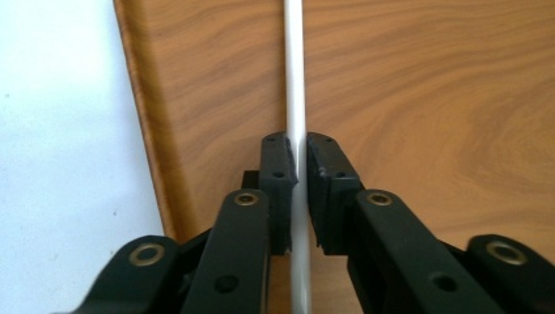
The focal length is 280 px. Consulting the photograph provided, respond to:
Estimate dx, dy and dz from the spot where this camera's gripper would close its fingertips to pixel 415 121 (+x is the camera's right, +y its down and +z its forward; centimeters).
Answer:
(5.2, -2.3, 1.5)

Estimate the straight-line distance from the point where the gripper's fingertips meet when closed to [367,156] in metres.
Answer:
0.029

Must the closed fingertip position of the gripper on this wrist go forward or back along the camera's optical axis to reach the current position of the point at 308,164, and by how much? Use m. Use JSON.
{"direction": "back", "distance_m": 0.017}

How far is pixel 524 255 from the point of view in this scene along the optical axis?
0.057 meters

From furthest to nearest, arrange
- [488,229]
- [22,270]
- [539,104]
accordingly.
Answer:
[539,104] → [488,229] → [22,270]

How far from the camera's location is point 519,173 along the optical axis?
0.428ft

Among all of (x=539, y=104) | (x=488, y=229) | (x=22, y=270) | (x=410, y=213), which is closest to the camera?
(x=410, y=213)

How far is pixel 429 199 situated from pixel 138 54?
133mm

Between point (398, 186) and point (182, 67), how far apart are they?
0.333 feet

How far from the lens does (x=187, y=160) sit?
0.350ft

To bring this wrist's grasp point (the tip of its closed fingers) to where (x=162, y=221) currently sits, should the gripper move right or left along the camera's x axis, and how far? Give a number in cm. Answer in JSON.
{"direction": "left", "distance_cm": 4.7}

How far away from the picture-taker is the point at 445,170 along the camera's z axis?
0.406 feet

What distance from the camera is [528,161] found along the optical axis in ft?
0.435

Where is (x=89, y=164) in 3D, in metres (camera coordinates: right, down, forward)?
(-0.069, 0.003, 0.104)

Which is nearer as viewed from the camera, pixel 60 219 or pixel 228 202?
pixel 228 202

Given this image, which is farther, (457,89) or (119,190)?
(457,89)

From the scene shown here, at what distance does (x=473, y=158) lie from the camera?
0.419 feet

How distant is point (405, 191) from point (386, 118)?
33 millimetres

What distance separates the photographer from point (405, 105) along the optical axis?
128 millimetres

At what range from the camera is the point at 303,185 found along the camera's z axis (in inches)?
3.79

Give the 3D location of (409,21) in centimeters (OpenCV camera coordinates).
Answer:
(6.6, -6.8, 14.1)

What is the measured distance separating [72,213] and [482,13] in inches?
8.42

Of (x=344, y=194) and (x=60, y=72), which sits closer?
(x=344, y=194)

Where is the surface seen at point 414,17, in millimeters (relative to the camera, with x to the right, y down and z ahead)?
(70, -70, 142)

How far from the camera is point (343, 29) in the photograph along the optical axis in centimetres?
13.2

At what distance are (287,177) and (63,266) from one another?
0.272 ft
